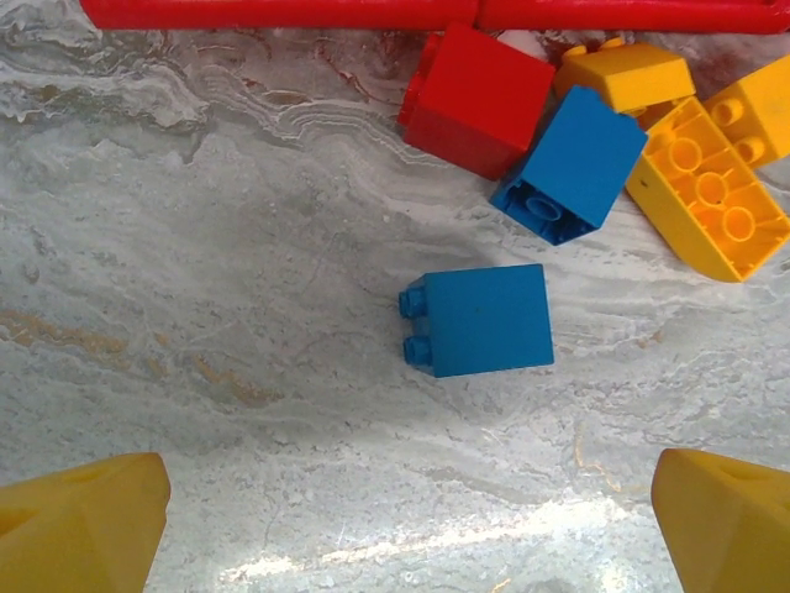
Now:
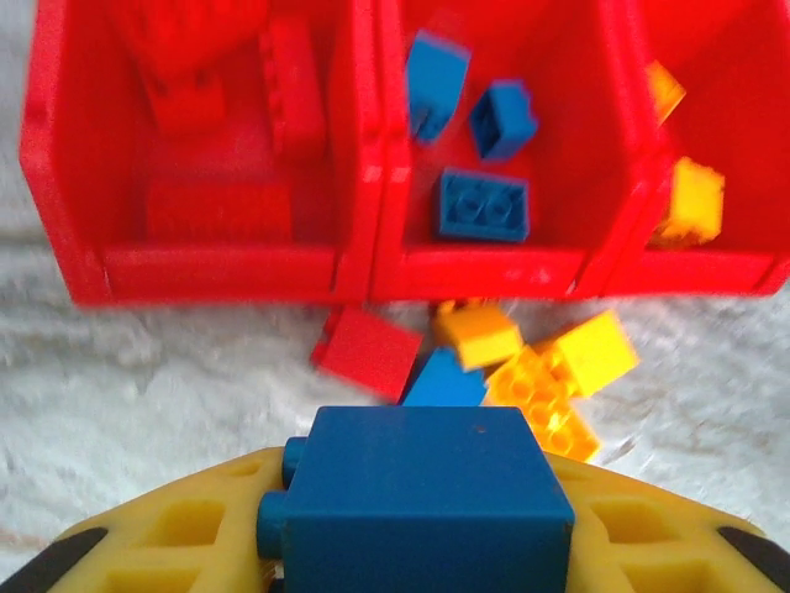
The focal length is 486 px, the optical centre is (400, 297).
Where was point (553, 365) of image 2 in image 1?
[732, 119]
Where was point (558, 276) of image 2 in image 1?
out of view
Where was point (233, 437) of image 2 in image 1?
[305, 220]
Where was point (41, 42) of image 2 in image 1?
out of view
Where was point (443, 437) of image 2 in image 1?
on the gripper
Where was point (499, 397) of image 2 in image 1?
[655, 164]
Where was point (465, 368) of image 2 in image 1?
[616, 111]
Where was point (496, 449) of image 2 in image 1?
on the gripper
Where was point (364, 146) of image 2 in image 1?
out of view
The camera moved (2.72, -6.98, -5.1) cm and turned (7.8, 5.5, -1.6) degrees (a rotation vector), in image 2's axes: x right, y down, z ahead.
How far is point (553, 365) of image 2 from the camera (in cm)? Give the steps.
Match in image 1: (732, 119)
Lens distortion: small
Without the rotation = (732, 119) rotated by (-7.8, -5.5, 1.6) degrees = (661, 206)
Shift in y = 206 - 365 = -159 px
Pixels from centre = 206 - 297 = -91 px
Depth = (focal length · move down - pixels from centre · move ahead) / shift = (486 · (-6.98) - (-91) · (-5.1)) / (-159) = (-3392.28 - 464.1) / (-159) = -3856.38 / (-159) = 24.3 cm
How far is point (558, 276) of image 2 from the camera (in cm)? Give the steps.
Match in image 1: out of view, so can't triangulate
Estimated depth ≈ 23.8 cm
